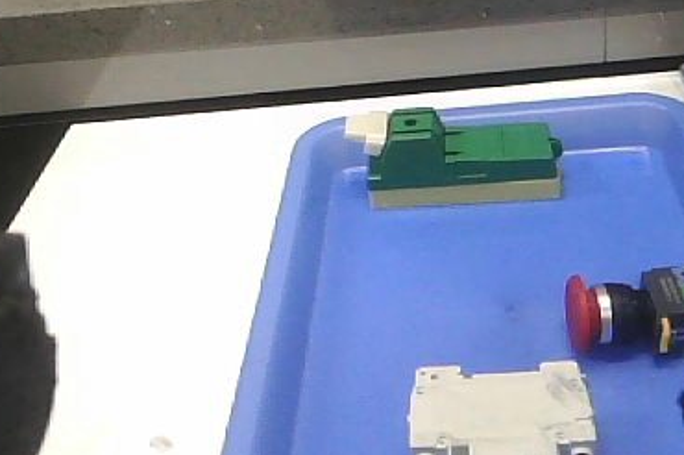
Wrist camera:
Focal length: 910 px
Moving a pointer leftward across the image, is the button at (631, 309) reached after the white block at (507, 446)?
no
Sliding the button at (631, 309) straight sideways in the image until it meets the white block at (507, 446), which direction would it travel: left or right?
left
